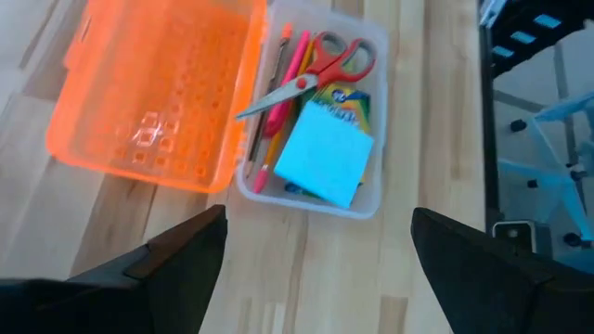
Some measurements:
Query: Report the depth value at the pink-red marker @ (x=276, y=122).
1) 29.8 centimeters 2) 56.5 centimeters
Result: 1)
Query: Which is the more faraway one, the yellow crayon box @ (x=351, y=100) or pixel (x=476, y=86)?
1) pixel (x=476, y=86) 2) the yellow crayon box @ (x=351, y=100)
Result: 1)
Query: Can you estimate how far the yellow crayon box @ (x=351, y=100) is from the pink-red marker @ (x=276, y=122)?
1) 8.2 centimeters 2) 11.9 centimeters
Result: 1)
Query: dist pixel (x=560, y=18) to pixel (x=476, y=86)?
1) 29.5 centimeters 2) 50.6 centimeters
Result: 1)
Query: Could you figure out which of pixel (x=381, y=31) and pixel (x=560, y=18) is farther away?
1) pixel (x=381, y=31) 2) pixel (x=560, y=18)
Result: 2)
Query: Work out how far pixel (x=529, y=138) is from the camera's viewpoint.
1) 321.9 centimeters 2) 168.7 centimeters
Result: 2)
